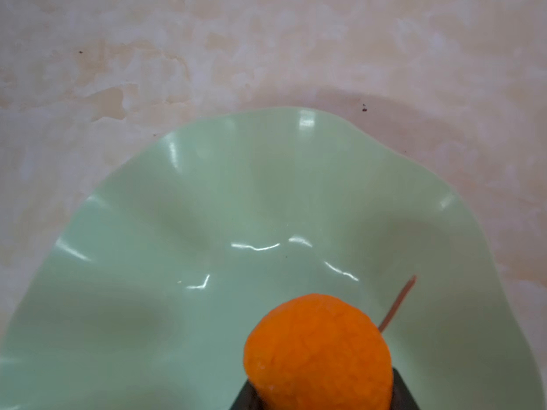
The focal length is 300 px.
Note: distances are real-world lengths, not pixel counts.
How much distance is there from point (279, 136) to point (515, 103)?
0.161 meters

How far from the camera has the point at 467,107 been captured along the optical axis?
0.182m

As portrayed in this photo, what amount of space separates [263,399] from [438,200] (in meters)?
0.097

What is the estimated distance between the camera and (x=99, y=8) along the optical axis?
29.7 centimetres

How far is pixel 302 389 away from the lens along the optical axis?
0.076 m

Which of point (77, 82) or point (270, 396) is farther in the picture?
point (77, 82)

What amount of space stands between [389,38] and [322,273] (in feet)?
0.551

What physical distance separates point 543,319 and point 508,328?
78 millimetres

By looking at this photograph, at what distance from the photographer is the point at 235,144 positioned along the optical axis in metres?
0.153

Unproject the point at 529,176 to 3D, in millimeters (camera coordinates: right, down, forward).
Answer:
(158, -17, 160)

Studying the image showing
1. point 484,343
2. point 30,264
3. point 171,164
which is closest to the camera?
point 484,343

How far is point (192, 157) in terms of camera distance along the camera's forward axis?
0.523 ft

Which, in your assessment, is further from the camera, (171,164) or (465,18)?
(465,18)

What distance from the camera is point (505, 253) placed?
0.153 metres

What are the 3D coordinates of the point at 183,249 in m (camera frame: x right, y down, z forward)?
(-0.050, 0.025, 0.181)

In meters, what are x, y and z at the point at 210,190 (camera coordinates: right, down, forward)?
(-0.033, -0.007, 0.168)

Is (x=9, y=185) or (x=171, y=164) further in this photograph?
(x=9, y=185)

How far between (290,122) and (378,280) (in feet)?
0.300

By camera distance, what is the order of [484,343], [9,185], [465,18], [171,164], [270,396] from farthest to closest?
[9,185] > [465,18] > [171,164] > [484,343] > [270,396]

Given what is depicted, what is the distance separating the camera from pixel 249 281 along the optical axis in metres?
0.187

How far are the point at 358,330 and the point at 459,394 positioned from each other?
7.2 centimetres

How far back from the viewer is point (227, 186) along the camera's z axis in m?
0.167

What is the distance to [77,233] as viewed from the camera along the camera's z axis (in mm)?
161
